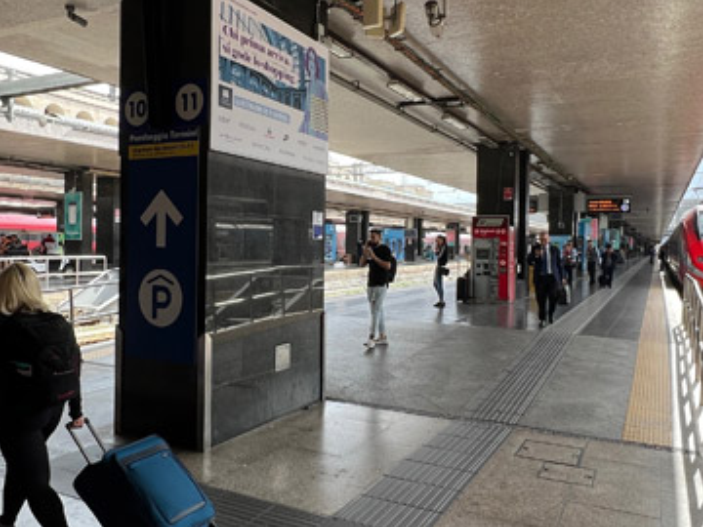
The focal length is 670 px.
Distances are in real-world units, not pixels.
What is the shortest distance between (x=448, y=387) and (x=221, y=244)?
3071 millimetres

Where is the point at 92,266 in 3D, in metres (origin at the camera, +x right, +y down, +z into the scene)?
(-9.99, 0.12, 25.55)

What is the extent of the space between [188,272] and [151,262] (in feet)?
1.19

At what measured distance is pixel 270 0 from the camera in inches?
213

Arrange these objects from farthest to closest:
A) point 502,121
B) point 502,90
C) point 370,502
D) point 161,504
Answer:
point 502,121 → point 502,90 → point 370,502 → point 161,504

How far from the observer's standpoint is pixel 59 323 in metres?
3.04

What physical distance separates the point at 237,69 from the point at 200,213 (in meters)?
1.12

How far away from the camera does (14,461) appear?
115 inches

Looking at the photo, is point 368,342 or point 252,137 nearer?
point 252,137

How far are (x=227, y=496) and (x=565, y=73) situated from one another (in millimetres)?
8173

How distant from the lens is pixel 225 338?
15.8ft

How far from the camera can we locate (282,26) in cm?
544

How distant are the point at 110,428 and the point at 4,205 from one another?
42072mm

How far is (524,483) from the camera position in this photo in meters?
4.12

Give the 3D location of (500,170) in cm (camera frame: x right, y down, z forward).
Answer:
(368, -230, 1673)

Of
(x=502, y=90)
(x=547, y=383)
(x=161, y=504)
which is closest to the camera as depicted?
(x=161, y=504)

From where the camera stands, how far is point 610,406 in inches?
239

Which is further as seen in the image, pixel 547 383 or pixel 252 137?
pixel 547 383

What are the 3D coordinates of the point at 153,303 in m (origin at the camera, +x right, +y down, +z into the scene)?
(-1.45, 0.29, 4.83)

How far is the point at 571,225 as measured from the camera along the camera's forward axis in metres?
28.9

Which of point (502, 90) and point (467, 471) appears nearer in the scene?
point (467, 471)

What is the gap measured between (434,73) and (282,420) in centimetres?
601

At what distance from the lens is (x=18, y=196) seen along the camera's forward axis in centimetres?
3595
